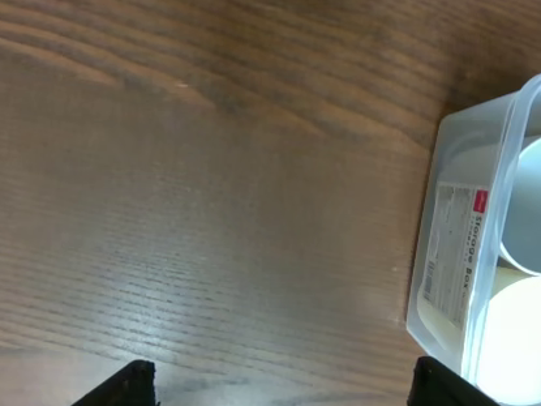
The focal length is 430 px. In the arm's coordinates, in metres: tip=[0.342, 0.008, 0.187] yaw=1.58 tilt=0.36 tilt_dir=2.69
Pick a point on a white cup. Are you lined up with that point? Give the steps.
White cup: pixel (539, 333)
Going straight down, the gripper lands at: (226, 240)
Gap right in the picture ≈ 0.166 m
Gap up in the picture ≈ -0.041 m
Picture right, in the arm's axes = (cos(yaw), sin(yaw)) = (cos(1.58), sin(1.58)) = (-0.009, 1.000)
Picture up, in the arm's axes = (-sin(yaw), cos(yaw)) = (-1.000, -0.009)
Move = gap right × picture right + gap up × picture up = 0.166 × (-0.009, 1.000) + (-0.041) × (-1.000, -0.009) = (0.040, 0.166) m
Goal = tip + move = (0.342, 0.008) + (0.040, 0.166) = (0.382, 0.174) m
Length of the move = √(0.040² + 0.166²) = 0.171 m
Lined up (within 0.02 m)? 0.171 ≥ 0.02, so no
